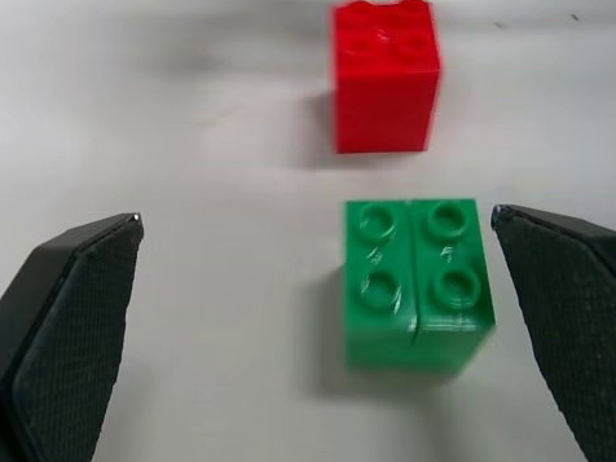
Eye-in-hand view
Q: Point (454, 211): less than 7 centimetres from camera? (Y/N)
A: N
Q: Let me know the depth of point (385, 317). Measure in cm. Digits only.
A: 11.1
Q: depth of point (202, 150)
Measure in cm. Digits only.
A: 17.0
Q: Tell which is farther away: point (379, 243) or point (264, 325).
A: point (264, 325)
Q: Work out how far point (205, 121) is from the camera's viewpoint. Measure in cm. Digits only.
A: 17.5
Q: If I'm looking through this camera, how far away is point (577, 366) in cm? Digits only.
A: 8.0
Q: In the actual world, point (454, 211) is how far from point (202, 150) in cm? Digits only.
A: 8.9
